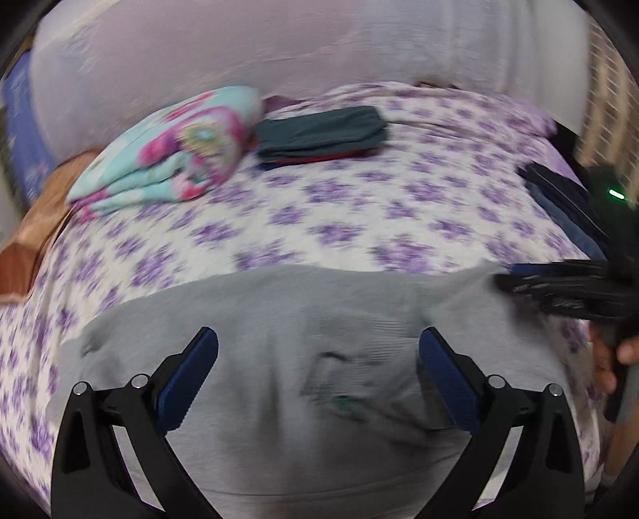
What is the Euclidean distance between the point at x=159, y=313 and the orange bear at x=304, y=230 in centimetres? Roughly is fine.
The camera can't see the orange bear from here.

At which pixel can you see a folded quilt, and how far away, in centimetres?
x=175, y=156, 33cm

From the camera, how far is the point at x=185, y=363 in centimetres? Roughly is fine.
The point at x=185, y=363 appears at a camera distance of 8cm.

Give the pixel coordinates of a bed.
x=359, y=223

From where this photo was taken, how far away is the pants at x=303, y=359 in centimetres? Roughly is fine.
The photo places the pants at x=303, y=359 at a depth of 19cm.

